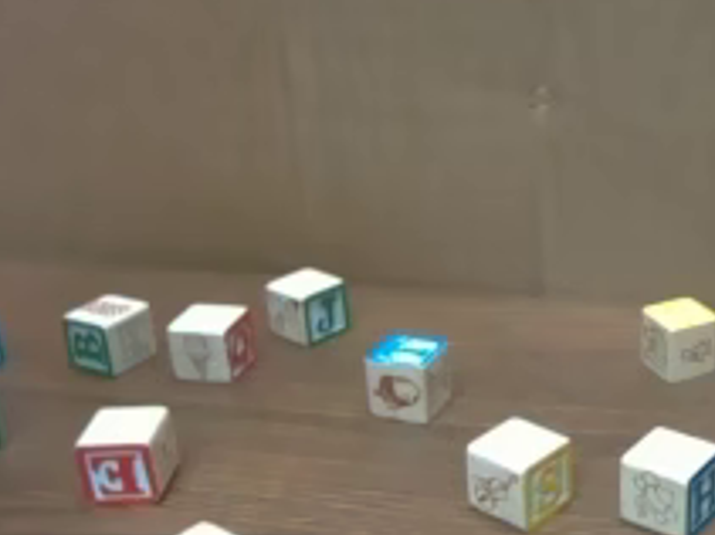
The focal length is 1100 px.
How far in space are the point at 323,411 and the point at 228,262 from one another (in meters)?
0.216

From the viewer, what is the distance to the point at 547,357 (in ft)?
1.886

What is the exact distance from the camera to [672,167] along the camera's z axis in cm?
59.3

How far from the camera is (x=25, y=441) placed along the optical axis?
0.548 m

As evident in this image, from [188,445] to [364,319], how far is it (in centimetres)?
14.9

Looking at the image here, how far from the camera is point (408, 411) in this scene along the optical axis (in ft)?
1.713

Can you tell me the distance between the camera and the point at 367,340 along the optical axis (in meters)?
0.614

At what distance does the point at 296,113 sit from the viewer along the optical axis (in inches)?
26.69

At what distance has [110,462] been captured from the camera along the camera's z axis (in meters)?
0.477

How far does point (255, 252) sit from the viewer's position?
2.387 ft

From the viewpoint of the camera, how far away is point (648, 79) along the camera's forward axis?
582 millimetres

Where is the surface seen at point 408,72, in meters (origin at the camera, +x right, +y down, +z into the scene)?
(0.031, -0.109, 0.639)

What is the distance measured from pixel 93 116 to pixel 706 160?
0.379 m

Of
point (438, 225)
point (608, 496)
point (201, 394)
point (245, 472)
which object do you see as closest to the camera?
point (608, 496)

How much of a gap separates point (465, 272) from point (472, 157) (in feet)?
0.238

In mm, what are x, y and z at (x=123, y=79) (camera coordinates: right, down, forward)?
(-133, -111, 720)

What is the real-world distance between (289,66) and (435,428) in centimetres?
25.5

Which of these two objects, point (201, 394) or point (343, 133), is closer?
point (201, 394)

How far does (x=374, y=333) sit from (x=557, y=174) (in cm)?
13.6

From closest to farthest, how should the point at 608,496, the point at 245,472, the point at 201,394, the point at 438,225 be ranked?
the point at 608,496, the point at 245,472, the point at 201,394, the point at 438,225

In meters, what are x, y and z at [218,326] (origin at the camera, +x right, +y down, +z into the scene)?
(-0.064, 0.030, 0.573)

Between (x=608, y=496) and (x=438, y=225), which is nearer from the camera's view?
(x=608, y=496)
